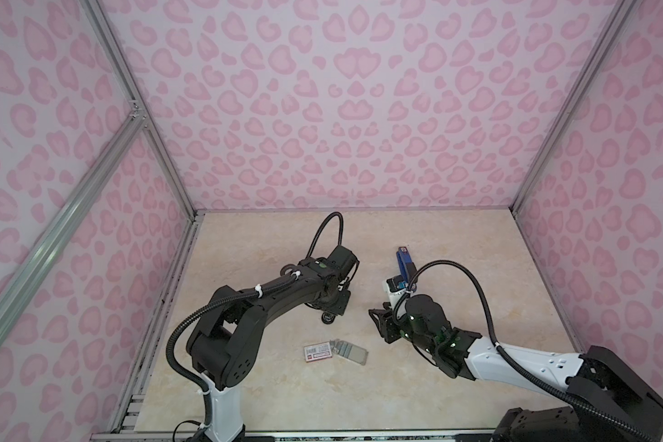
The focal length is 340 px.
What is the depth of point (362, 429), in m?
0.786
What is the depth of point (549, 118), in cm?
100.6
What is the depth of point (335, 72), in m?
0.903
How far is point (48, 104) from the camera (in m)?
0.673
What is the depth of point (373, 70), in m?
0.902
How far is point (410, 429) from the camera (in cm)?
79.4
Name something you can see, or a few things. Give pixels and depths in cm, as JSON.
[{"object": "silver staple strips tray", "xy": [349, 351], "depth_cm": 90.0}]
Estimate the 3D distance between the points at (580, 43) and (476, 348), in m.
0.810
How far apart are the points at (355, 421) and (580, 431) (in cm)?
46.1
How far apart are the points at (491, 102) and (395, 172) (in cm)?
34.4
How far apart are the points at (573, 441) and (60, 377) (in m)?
0.943
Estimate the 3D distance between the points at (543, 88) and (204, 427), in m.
1.152
